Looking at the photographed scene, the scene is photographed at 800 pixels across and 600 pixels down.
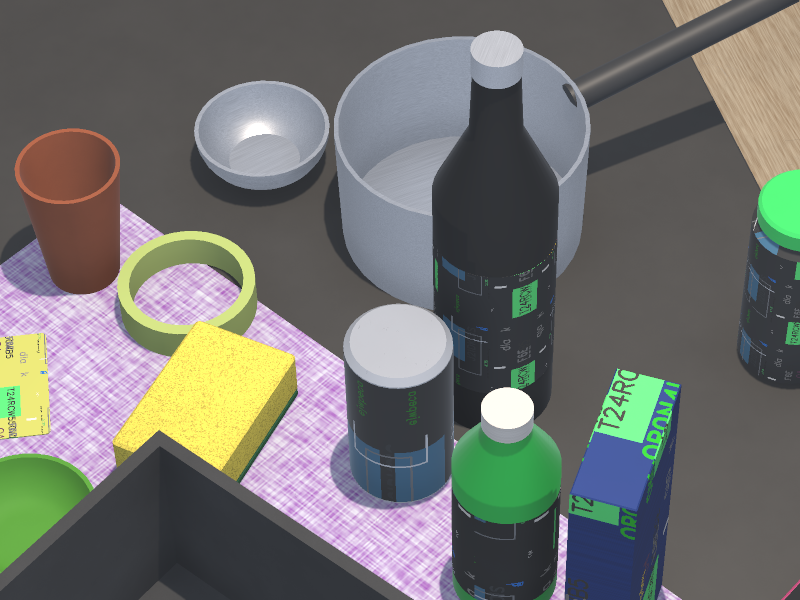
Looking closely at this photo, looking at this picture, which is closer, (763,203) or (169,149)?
(763,203)

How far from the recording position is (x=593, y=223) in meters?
1.757

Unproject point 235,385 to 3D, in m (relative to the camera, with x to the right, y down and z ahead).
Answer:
(-0.104, 0.054, 1.617)

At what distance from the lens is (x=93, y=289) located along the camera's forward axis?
171.9 centimetres

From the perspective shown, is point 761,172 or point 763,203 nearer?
point 763,203

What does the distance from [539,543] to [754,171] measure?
133.1cm

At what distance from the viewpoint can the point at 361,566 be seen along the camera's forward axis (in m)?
1.424

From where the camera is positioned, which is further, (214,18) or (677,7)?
(677,7)

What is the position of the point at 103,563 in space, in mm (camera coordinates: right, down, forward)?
(-174, 154, 1497)

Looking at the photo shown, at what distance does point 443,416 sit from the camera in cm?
155.3

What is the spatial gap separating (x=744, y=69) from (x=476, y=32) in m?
1.033

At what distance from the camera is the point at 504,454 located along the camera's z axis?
56.91 inches

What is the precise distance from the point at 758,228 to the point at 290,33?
0.459 m

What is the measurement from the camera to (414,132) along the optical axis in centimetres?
179.7

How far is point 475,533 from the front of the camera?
1.485 m

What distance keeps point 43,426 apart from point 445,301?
0.282 metres

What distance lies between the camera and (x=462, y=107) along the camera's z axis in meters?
1.789
